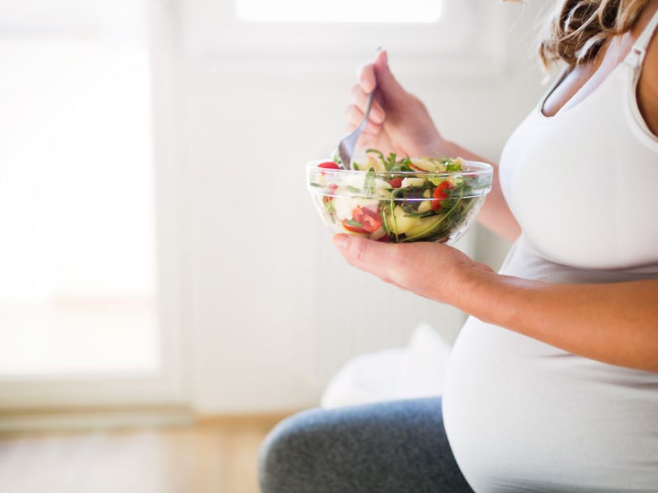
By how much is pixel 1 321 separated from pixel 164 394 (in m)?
0.84

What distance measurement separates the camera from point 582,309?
0.56 meters

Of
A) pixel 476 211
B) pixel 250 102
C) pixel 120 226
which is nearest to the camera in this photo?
pixel 476 211

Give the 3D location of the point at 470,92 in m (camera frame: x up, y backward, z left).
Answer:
(0.47, -1.93, -0.43)

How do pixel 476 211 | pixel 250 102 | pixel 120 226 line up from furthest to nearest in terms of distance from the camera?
pixel 120 226 → pixel 250 102 → pixel 476 211

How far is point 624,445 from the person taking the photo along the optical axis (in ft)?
2.12

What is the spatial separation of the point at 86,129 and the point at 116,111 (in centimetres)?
11

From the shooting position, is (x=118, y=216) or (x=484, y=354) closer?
(x=484, y=354)

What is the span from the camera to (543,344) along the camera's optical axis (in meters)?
0.70

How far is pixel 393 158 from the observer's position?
703mm

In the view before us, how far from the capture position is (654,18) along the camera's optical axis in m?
0.55

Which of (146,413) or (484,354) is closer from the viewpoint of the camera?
(484,354)

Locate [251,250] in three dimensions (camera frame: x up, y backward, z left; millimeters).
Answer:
(-12, -1974, 245)

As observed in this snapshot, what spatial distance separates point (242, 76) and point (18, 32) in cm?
70

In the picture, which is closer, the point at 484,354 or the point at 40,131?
the point at 484,354

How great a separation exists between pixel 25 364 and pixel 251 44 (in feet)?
4.39

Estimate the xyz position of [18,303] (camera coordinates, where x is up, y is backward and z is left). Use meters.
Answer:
(-0.23, -2.48, 1.26)

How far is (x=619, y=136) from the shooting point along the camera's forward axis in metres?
0.59

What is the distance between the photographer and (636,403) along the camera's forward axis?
0.64 metres

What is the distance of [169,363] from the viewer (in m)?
2.13

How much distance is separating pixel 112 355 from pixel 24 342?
0.35m

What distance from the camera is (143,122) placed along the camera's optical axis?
203cm

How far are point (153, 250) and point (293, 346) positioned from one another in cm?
57
